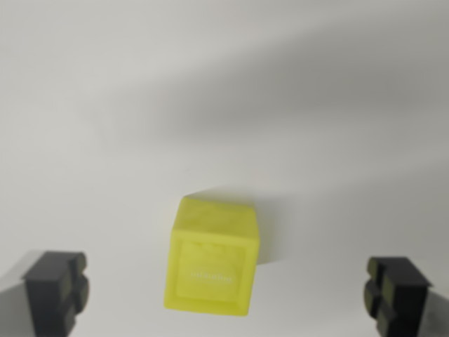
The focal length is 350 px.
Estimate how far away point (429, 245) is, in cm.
27.5
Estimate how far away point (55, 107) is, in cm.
24.3
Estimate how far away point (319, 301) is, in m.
0.289
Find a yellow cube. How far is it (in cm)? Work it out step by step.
Location: (214, 245)
Opposite edges: (205, 311), (220, 202)
Size in pixels = sqrt((220 - 205)^2 + (311 - 202)^2) = 110 px
Real size ≈ 7.4 cm
Distance from the camera = focal length * real size / size in pixels = 350 * 7.4 / 110 = 23.5 cm
